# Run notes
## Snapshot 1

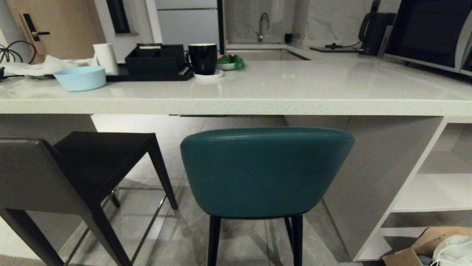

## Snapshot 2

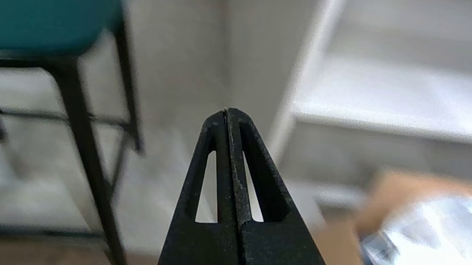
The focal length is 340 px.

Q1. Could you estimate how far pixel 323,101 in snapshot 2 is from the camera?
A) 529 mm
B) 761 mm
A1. A)

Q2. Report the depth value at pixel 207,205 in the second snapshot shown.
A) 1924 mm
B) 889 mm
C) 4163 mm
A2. B)

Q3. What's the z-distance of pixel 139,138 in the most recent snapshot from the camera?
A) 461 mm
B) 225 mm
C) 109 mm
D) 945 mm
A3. D)

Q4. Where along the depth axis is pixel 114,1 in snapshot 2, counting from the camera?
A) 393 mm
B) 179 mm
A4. A)

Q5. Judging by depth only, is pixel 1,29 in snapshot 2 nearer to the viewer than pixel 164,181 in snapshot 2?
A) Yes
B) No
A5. A)

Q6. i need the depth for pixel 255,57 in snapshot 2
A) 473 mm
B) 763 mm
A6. B)

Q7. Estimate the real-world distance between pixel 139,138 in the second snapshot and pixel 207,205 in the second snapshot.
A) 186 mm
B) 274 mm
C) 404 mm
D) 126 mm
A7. B)

